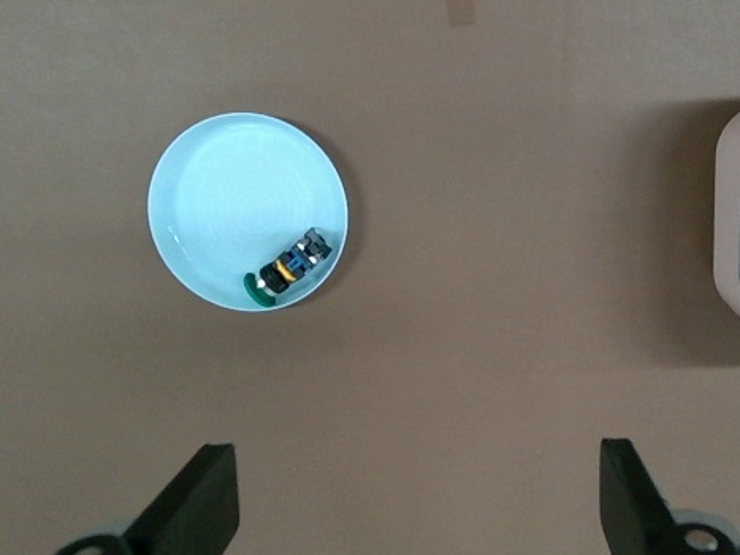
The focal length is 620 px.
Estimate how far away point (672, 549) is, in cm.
10.3
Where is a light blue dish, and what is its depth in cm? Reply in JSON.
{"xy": [243, 181], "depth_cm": 57.1}
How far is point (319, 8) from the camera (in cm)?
54.6
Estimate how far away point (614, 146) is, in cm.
56.2
